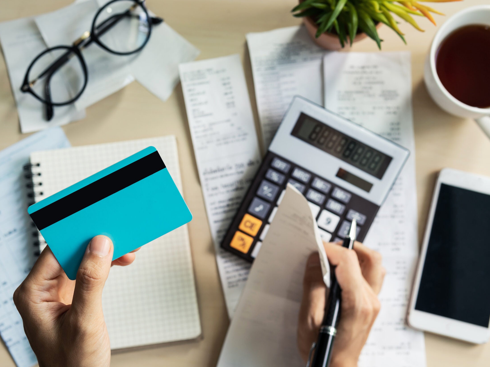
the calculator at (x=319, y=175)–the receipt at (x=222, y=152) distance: 0.081 meters
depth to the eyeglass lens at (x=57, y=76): 0.417 meters
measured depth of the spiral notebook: 0.405 meters
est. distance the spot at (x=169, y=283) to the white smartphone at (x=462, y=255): 0.239 meters
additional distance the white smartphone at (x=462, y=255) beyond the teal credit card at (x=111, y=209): 0.106 meters
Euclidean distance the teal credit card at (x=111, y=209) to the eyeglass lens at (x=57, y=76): 0.176 meters
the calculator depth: 0.402 meters
